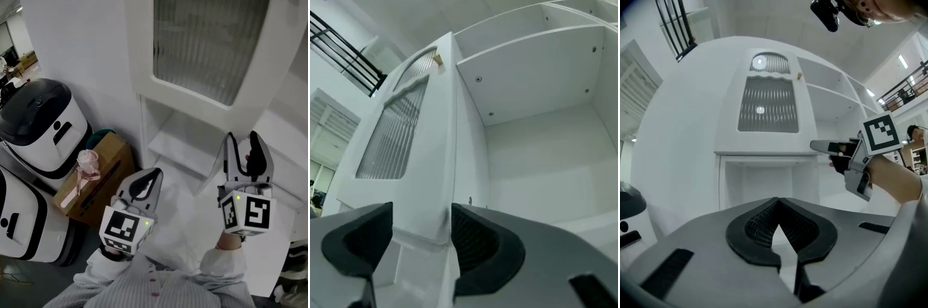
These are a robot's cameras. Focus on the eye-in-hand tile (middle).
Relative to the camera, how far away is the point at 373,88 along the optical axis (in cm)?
167.0

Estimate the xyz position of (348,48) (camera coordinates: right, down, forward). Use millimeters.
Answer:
(-1921, -1991, 1116)

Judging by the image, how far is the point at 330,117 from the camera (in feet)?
4.288

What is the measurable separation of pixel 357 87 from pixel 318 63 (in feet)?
2.239

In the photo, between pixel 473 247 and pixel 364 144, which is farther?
pixel 364 144

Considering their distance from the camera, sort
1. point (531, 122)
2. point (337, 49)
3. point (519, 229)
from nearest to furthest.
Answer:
point (519, 229)
point (531, 122)
point (337, 49)

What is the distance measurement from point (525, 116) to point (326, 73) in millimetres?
2147

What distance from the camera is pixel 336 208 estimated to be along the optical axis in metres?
0.580

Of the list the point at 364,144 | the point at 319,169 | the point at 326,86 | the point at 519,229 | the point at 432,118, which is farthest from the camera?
the point at 319,169

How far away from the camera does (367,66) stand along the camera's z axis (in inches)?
62.21

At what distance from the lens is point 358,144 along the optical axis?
250mm

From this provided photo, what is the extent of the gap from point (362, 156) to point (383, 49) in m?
3.860

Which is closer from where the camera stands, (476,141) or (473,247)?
(473,247)

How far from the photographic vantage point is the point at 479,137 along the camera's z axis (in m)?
0.316

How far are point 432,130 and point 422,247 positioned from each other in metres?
0.138

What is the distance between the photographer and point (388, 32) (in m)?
1.877

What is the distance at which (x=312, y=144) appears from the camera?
1870mm

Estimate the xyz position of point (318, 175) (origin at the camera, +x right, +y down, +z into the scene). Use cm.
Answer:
(-602.6, 111.8, 290.4)

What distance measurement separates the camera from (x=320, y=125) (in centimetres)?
137.8

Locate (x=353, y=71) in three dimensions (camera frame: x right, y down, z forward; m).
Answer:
(-1.848, -1.507, 1.326)

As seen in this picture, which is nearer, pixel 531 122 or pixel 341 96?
pixel 531 122

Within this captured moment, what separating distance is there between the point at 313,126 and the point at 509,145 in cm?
348.5

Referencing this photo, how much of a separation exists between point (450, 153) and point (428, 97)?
117mm
